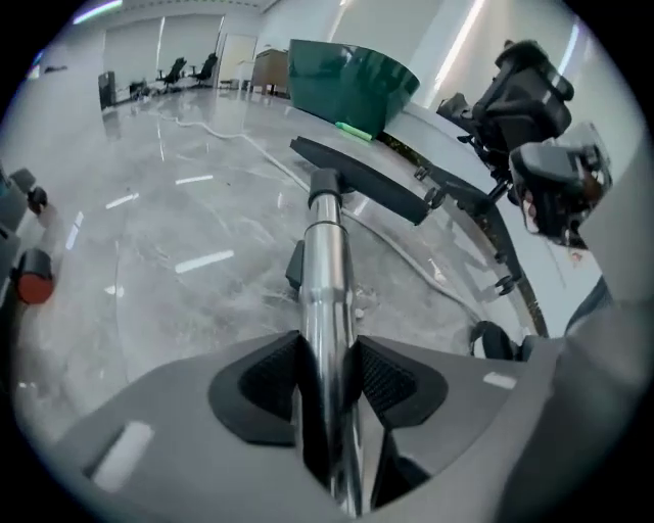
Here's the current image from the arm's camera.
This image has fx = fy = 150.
What's the z-distance of the nozzle seen at [357, 184] from the camera? Roughly is fine.
=> 18 centimetres.
What's the z-distance of the surface at [240, 233] from the camera? Roughly is fine.
=> 14 centimetres.
What's the z-distance of the surface at [195, 291] from the camera? Roughly is fine.
=> 10 centimetres.
What's the z-distance of the surface at [295, 167] from the camera? Roughly is fine.
=> 26 centimetres.
What's the z-distance of the surface at [461, 292] from the camera? Roughly is fine.
=> 23 centimetres.
What's the z-distance of the surface at [216, 253] from the camera? Roughly is fine.
=> 12 centimetres.
